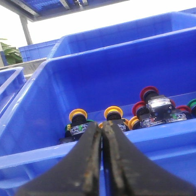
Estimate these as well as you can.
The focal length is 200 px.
Q: Verify: pixel column 179, row 24 has smaller depth from the camera than pixel column 76, row 81.
A: no
Q: Please tell me the depth of pixel column 142, row 138 as seen from the camera. Measure in millimeters.
A: 168 mm
Q: Which of pixel column 149, row 17 and pixel column 145, row 122 is at the greater distance from the camera?
A: pixel column 149, row 17
Q: Can you tell if pixel column 106, row 61 is more than 300 mm away from the camera?
A: yes
